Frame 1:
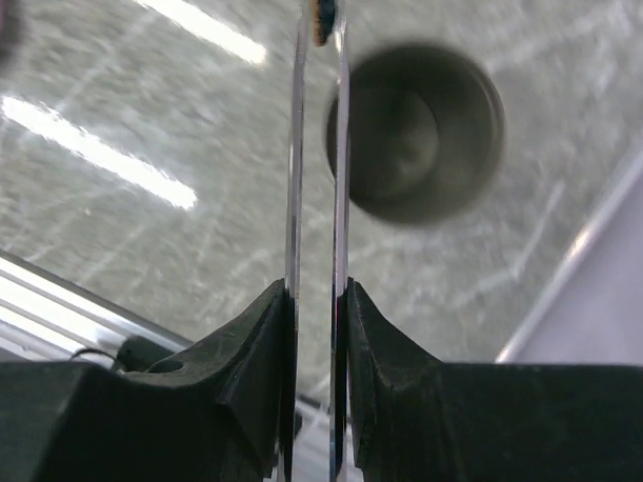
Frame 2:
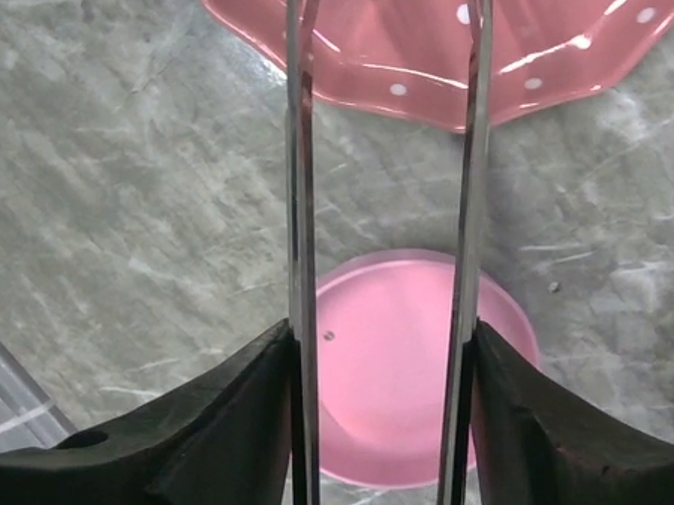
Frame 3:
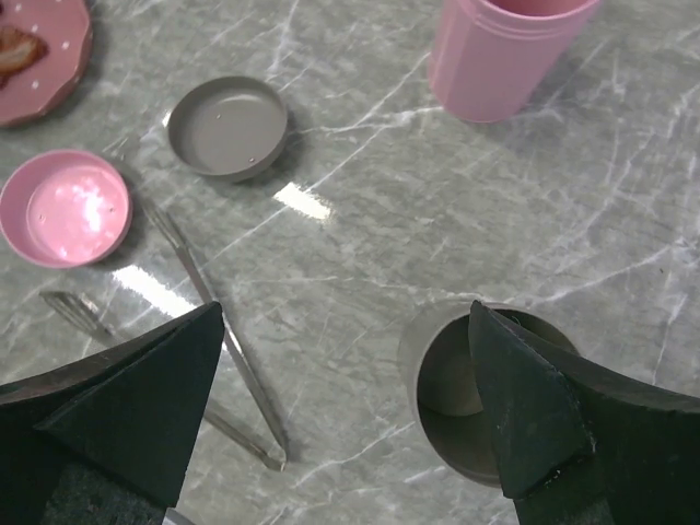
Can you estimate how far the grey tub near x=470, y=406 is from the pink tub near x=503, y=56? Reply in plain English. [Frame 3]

Straight-line distance, the pink tub near x=503, y=56 to the grey tub near x=470, y=406: 29.0 centimetres.

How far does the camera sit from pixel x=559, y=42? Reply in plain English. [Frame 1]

The camera is separated from pixel x=559, y=42 by 35.5 centimetres.

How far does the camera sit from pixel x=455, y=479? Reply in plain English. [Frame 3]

The z-distance from the camera to pixel x=455, y=479 is 38.9 centimetres.

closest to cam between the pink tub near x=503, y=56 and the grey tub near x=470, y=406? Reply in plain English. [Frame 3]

In the depth comparison of the pink tub near x=503, y=56 and the grey tub near x=470, y=406, the closer one is the pink tub.

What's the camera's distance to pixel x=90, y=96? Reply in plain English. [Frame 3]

The distance from the camera to pixel x=90, y=96 is 43.5 centimetres.

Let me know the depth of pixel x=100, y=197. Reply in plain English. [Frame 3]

Pixel x=100, y=197 is at a depth of 42.0 centimetres.

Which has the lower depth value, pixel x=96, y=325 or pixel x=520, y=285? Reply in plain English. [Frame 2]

Out of pixel x=96, y=325 and pixel x=520, y=285, closest to the camera is pixel x=520, y=285.

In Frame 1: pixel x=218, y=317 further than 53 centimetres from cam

Nope.

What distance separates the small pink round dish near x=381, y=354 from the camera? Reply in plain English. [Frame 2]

From where the picture was taken, the small pink round dish near x=381, y=354 is about 25.9 centimetres away.

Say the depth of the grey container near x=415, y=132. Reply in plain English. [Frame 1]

The camera sees the grey container near x=415, y=132 at a depth of 37.1 centimetres.

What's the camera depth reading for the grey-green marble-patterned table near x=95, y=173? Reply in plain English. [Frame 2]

Relative to the camera, the grey-green marble-patterned table near x=95, y=173 sits at a depth of 26.6 centimetres.

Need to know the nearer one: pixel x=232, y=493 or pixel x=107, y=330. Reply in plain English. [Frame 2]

Of pixel x=232, y=493 and pixel x=107, y=330, the shallower in depth is pixel x=232, y=493.

